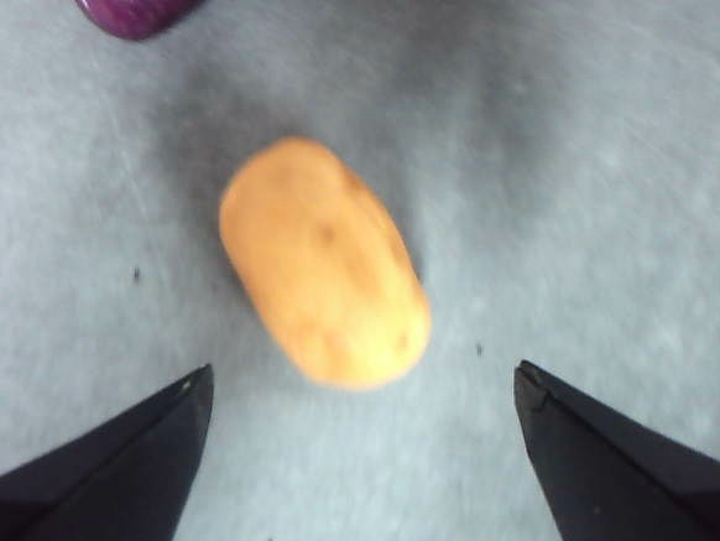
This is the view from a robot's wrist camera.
what is distance of the potato @ <325, 265> to the camera
Reply in plain English.

It's 7.1 inches away.

What distance separates the surface at <387, 156> from the camera? Reply in plain English.

About 9.4 inches from the camera.

Please report the distance between the lens and the surface at <270, 380>. Reply in plain English.

Maybe 9.3 inches.

In this image, which is closer: the surface at <657, 216> or the surface at <152, 313>? Reply in plain English.

The surface at <152, 313> sits closer.

Tell me the distance between the camera and the surface at <234, 493>. Reply in plain English.

Its depth is about 9.2 inches.

Quick one: depth of the surface at <340, 495>? Reply in plain English.

The depth is 9.6 inches.

Depth reading at the surface at <252, 407>? Reply in plain English.

The camera is 9.2 inches from the surface at <252, 407>.

